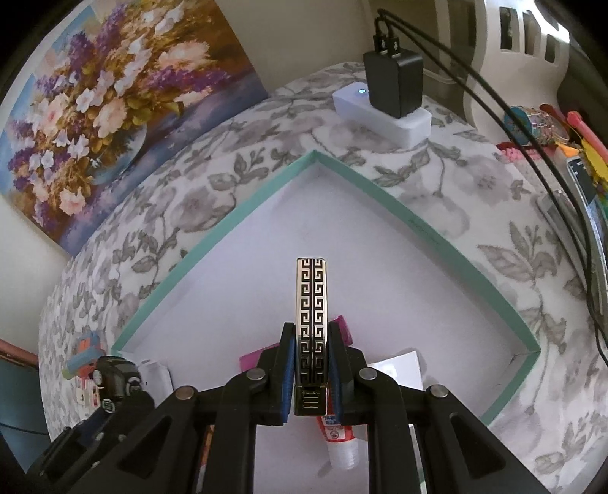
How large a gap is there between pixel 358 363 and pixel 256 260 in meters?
0.127

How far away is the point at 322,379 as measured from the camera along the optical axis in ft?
0.343

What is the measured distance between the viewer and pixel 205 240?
0.594ft

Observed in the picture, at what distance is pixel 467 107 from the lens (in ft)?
0.598

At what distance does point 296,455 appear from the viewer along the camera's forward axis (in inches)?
4.90

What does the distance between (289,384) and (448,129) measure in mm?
282

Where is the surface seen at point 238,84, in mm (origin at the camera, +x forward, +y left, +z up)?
(274, 111, 290)

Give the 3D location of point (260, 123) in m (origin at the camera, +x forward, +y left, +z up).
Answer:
(0.277, 0.066, 0.201)

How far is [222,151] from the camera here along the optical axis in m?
0.276

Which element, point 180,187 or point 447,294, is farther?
point 180,187

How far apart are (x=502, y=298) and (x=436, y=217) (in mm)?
85

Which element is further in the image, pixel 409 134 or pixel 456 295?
pixel 409 134

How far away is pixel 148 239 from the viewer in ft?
0.836

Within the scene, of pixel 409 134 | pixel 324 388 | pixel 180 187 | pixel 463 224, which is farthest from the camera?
pixel 180 187

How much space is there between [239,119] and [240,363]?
0.344 m

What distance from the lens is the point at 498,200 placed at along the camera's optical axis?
15.1 cm

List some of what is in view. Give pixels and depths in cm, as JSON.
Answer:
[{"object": "patterned lighter", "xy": [311, 315], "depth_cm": 11.0}]

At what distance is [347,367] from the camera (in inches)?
3.31
